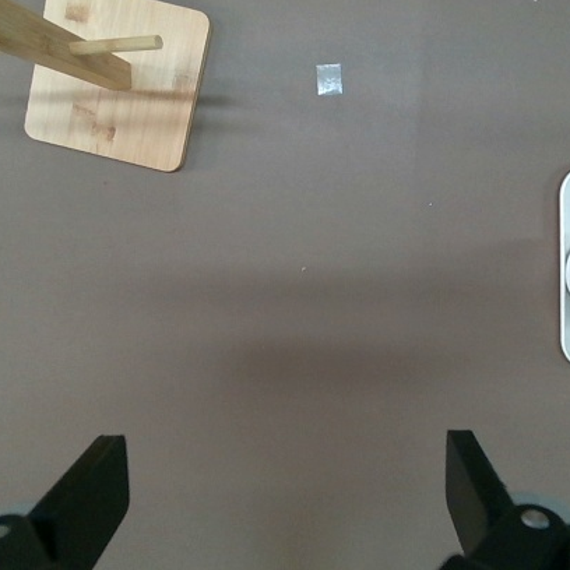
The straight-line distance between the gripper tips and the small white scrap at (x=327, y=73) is 17.2 in.
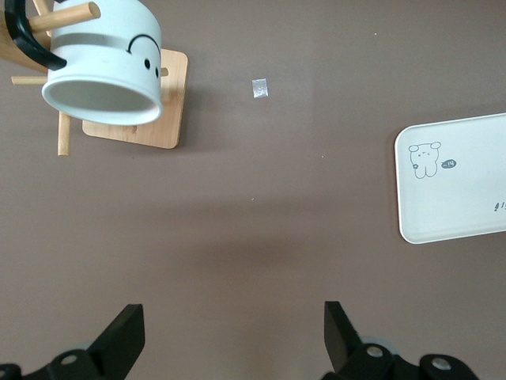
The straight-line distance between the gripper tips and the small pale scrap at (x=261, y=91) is 17.0 in.
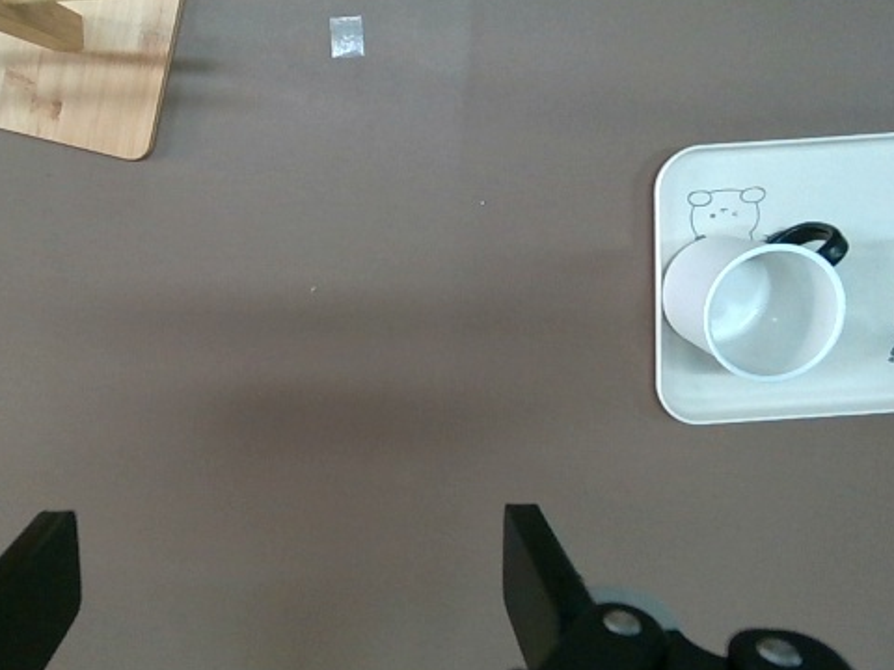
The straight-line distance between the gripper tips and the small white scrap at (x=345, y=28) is 17.2 in.
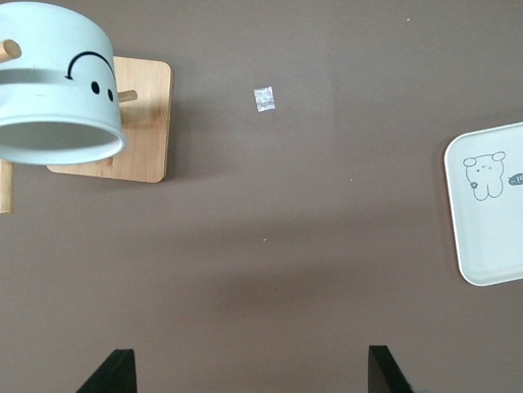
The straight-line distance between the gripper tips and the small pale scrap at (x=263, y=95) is 16.6 in.
